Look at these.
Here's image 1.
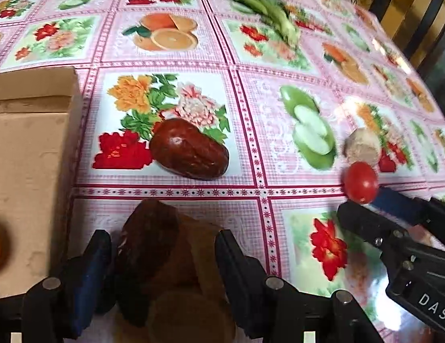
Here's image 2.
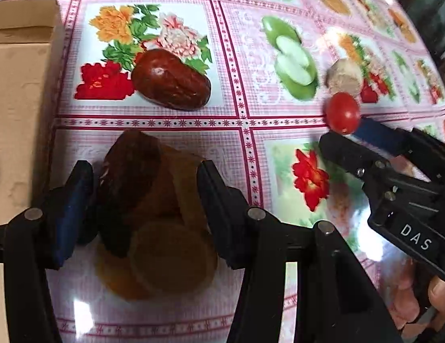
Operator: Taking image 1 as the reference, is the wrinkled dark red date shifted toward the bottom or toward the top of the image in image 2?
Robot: toward the top
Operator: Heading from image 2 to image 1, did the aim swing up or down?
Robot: up
